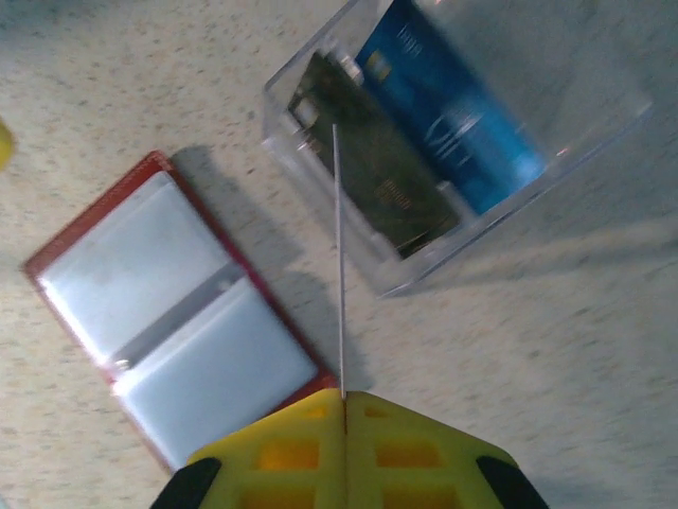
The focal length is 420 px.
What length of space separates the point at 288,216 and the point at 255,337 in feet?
0.212

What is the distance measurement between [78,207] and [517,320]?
0.799 feet

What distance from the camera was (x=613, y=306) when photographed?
0.201m

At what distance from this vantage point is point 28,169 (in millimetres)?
233

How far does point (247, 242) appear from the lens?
0.220m

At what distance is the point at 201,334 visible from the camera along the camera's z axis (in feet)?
0.704

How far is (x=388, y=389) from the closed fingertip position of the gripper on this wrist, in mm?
128

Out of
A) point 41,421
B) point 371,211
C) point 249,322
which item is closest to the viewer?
point 371,211

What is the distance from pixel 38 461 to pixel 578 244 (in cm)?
31.8

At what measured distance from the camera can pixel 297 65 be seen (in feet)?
0.696

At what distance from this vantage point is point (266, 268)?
22.0 centimetres

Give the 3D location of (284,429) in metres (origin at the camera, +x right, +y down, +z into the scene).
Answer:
(-0.010, 0.030, 0.072)

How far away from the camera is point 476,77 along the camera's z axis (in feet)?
0.491

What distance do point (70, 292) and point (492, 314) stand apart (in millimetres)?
222

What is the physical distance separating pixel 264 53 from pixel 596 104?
16.9cm

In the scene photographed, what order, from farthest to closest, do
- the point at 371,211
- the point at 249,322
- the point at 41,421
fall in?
1. the point at 41,421
2. the point at 249,322
3. the point at 371,211

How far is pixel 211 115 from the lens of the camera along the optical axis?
0.220 metres

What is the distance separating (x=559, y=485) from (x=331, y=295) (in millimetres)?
149

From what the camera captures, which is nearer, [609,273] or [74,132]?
[609,273]

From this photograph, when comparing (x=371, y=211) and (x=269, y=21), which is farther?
(x=269, y=21)

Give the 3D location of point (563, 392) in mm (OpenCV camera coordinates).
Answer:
(111, 67, 205)

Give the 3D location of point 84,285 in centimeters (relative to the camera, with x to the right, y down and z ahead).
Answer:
(-13.7, 1.4, 22.0)

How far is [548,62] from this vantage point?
20.1 cm

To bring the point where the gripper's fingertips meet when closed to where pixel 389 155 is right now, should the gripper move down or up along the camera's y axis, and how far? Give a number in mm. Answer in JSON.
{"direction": "up", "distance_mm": 76}

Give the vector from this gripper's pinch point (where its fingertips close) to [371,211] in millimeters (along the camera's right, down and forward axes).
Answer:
(12, -56, 95)

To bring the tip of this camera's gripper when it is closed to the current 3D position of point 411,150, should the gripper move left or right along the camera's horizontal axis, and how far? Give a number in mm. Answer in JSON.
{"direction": "right", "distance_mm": 26}
